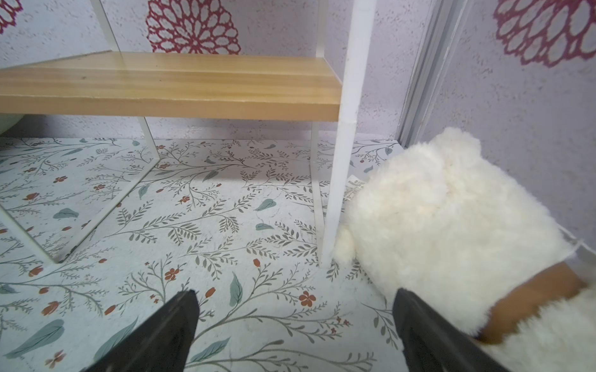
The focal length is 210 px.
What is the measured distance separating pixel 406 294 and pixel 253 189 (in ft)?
0.86

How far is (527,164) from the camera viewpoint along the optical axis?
0.28 m

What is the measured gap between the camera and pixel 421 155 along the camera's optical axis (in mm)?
186

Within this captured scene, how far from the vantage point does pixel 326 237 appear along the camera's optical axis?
19.9 centimetres

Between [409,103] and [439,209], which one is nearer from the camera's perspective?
[439,209]

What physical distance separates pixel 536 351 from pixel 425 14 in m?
0.49

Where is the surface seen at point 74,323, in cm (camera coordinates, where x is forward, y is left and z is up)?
(18.0, 19.0, -10.9)

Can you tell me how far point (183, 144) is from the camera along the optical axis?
0.43 m

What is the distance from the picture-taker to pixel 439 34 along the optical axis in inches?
15.47

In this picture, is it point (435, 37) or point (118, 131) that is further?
point (118, 131)

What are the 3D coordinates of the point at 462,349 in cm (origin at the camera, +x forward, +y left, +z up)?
(6.5, -4.9, -4.6)

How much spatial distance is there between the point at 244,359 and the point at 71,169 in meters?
0.42

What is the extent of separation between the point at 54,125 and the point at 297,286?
63.6cm

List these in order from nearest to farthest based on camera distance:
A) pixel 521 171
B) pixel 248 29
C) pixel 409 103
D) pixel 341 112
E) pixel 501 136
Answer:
pixel 341 112 < pixel 521 171 < pixel 501 136 < pixel 248 29 < pixel 409 103

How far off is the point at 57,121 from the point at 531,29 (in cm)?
85.0

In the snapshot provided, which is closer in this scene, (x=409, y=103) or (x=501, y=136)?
(x=501, y=136)

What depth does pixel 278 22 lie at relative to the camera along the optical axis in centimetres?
39.6

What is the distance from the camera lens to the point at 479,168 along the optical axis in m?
0.18

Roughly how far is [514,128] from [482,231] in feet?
0.78

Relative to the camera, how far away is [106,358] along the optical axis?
2.39 inches

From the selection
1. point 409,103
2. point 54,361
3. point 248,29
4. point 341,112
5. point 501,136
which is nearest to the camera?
point 341,112

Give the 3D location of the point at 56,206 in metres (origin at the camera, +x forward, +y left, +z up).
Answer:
(0.287, 0.329, -0.027)

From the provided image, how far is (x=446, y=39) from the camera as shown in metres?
0.39
